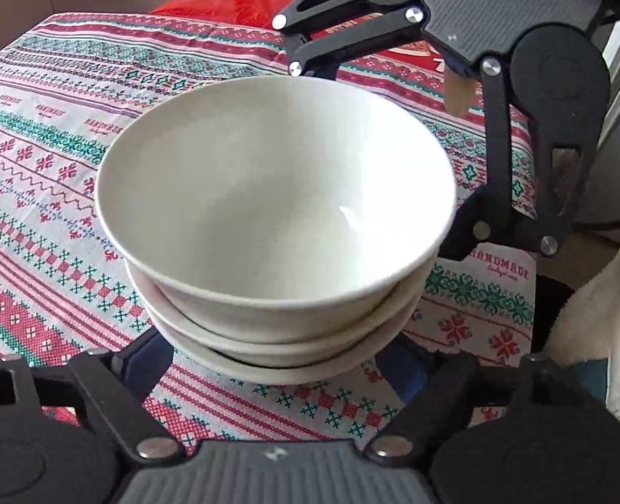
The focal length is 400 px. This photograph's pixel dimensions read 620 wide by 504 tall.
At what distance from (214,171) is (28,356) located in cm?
13.4

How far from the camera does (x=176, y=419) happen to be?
0.511ft

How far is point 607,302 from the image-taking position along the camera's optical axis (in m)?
0.261

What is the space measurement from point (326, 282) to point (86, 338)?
0.122m

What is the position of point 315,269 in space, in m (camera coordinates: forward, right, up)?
(0.150, 0.002, -0.007)

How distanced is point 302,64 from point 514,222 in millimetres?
115

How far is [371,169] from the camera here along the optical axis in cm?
15.2

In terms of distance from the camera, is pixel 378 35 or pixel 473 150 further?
pixel 473 150

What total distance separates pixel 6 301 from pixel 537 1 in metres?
0.292

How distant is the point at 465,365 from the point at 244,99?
126mm

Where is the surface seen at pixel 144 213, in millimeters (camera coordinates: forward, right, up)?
(126, -55, 13)

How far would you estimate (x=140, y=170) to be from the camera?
0.419 feet

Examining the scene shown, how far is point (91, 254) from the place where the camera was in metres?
0.197

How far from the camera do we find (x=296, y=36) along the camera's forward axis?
174 millimetres

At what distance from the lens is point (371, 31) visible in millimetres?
151

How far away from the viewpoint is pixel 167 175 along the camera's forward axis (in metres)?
0.139

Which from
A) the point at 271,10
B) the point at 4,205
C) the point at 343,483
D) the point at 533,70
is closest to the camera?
the point at 343,483

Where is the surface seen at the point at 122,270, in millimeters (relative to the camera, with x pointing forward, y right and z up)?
(194, -98, -10)

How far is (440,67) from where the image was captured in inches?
13.08

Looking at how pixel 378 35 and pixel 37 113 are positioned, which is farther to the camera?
pixel 37 113

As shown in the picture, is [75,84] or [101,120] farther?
[75,84]

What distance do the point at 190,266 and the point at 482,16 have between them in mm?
147

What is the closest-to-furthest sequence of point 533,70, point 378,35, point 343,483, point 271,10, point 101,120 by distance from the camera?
point 343,483, point 533,70, point 378,35, point 101,120, point 271,10
